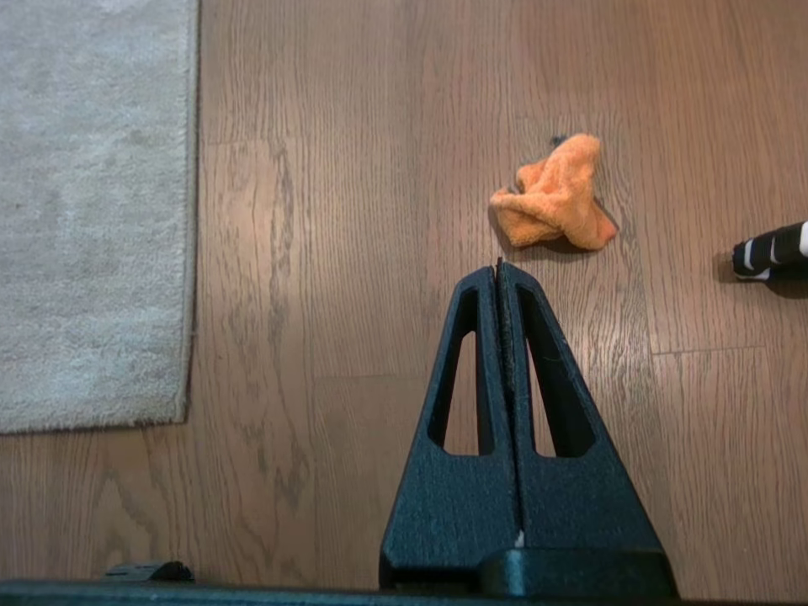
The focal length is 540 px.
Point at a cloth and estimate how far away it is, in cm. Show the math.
Position in the image: (555, 194)
Edges: (491, 210), (594, 191)
Size in the image = sqrt((594 - 491)^2 + (210 - 191)^2) = 105 px
Physical size ≈ 11.4 cm
Depth = focal length * physical size / size in the image = 540 * 11.4 / 105 = 58.6 cm
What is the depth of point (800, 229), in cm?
50.8
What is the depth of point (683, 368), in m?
0.593
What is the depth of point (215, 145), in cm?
66.3
